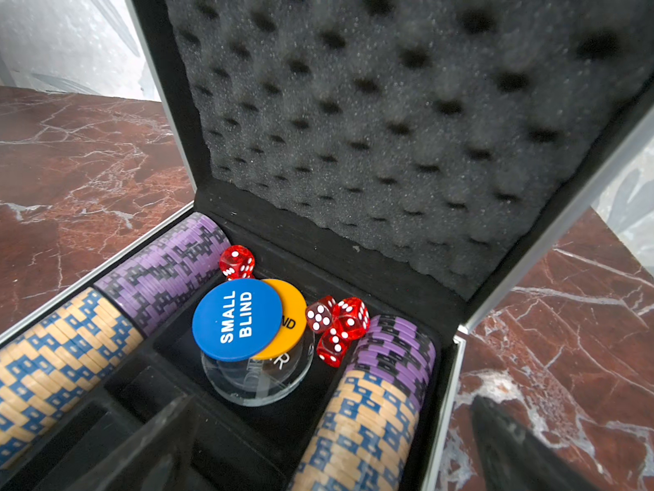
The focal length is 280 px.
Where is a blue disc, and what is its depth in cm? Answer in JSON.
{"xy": [238, 312], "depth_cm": 15.9}
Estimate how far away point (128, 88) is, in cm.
41.0
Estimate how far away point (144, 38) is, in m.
0.140
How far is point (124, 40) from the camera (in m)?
0.371
